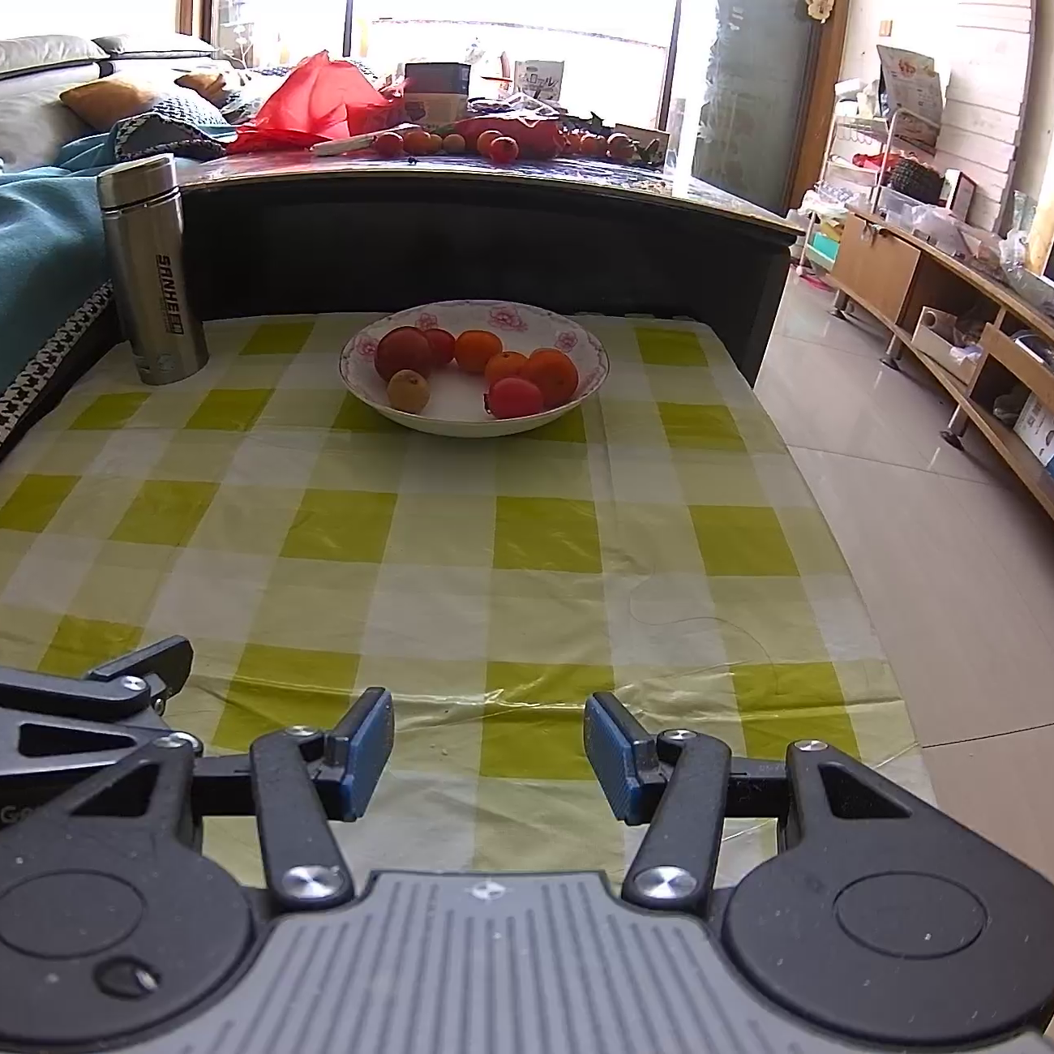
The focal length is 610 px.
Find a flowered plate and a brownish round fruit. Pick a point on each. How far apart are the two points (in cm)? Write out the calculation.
Flowered plate: at (542, 331), depth ≈ 44.2 cm
Brownish round fruit: at (402, 349), depth ≈ 38.9 cm
Difference in the image plane ≈ 10.6 cm
Depth difference = 44.2 - 38.9 = 5.3 cm
Total distance = √(difference in the image plane² + depth difference²) = √(10.6² + 5.3²) = 11.9 cm
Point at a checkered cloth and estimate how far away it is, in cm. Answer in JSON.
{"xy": [645, 546], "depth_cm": 31.5}
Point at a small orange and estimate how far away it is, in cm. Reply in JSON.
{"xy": [474, 345], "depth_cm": 41.0}
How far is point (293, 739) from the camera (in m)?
0.095
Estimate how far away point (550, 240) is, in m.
0.461
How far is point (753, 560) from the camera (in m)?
0.307
